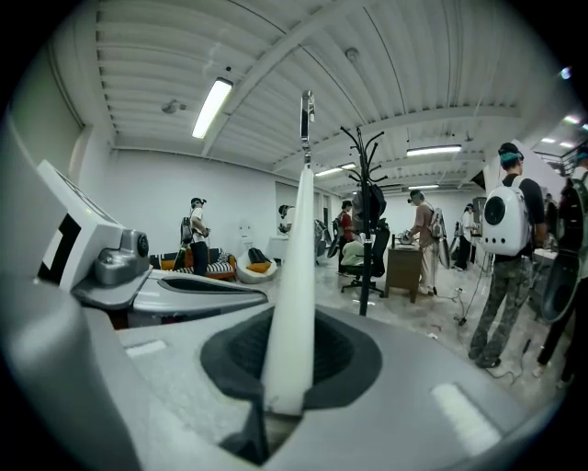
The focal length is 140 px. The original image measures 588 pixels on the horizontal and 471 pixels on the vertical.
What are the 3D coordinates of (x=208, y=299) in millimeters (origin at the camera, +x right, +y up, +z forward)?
(-59, -44, 81)

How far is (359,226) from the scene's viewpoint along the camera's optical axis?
37.09 inches

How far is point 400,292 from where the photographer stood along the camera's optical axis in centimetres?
190.7

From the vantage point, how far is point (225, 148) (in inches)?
107.21

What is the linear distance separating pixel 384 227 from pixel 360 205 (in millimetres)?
1345

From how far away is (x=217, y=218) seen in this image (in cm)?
301.2

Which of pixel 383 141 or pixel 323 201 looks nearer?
pixel 383 141

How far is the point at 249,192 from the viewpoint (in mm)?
3564

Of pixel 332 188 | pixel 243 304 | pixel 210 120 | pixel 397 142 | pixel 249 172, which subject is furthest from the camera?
pixel 332 188

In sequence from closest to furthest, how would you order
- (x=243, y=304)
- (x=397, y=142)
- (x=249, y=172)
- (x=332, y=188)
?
(x=243, y=304), (x=397, y=142), (x=249, y=172), (x=332, y=188)

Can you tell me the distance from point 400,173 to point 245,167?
5.102m

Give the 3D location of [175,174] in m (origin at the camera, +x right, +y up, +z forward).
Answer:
(-2.619, 1.324, 2.319)

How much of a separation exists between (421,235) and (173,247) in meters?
4.427

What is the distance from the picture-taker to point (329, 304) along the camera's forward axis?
1.895m

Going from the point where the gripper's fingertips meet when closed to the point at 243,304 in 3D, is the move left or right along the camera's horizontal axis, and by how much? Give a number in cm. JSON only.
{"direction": "left", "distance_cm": 3.2}

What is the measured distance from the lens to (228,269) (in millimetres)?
2595

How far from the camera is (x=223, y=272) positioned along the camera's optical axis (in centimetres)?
251.2

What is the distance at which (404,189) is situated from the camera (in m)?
4.520

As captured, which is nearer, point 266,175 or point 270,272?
point 270,272

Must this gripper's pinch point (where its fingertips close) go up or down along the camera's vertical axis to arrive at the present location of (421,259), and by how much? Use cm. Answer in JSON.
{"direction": "down", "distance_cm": 28.1}

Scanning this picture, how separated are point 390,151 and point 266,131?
3.045 metres

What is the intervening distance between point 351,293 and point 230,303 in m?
2.471

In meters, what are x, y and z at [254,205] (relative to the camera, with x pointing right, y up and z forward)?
(-1.122, 0.803, 3.649)

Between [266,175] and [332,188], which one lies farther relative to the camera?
[332,188]

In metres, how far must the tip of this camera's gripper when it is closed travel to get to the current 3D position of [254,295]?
0.030

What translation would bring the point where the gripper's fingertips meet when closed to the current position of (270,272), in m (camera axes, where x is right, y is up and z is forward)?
(-0.521, -0.754, 2.780)

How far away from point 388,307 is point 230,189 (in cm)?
398.5
